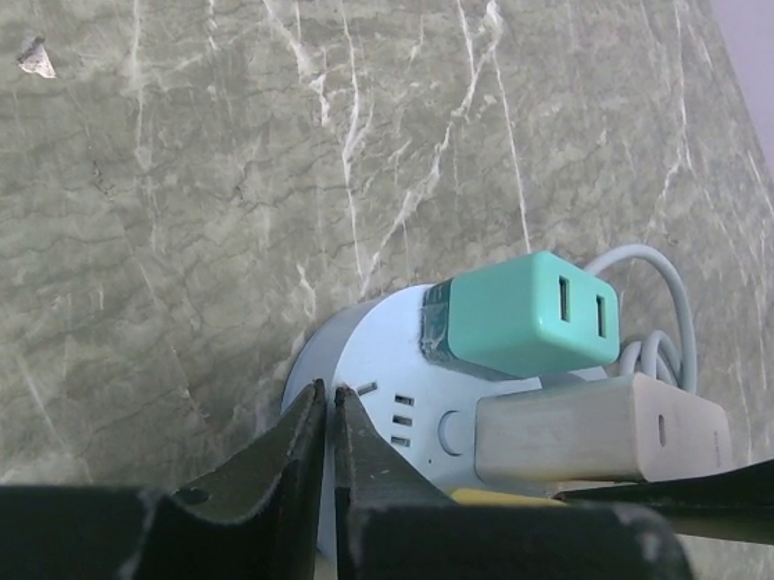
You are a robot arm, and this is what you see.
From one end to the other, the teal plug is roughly 5.8 centimeters.
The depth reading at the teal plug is 14.3 centimeters.
